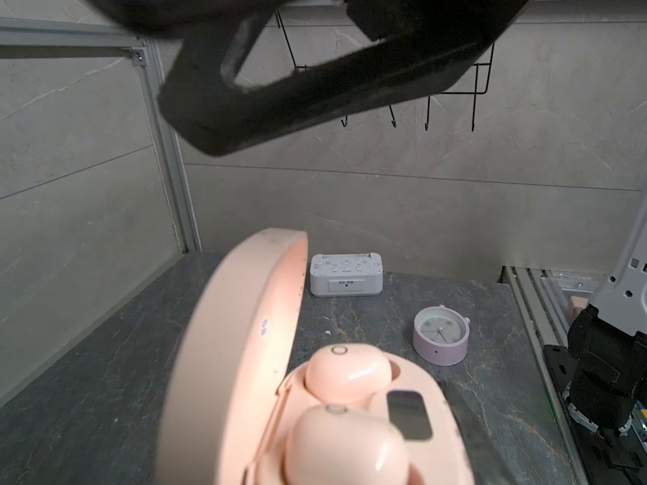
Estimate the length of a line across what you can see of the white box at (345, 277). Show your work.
Actual size ~ 7.7 cm
Endpoints: (345, 254), (346, 296)
Size in the image = sqrt((346 - 345)**2 + (296 - 254)**2) = 42 px
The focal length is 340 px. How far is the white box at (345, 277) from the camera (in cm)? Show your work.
Depth = focal length * actual size / size in the image = 340 * 7.7 / 42 = 62.3 cm
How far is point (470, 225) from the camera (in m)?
0.708
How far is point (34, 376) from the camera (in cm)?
49.4
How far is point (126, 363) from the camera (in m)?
0.495
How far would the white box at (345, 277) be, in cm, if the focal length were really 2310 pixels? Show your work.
Depth = focal length * actual size / size in the image = 2310 * 7.7 / 42 = 423.5 cm
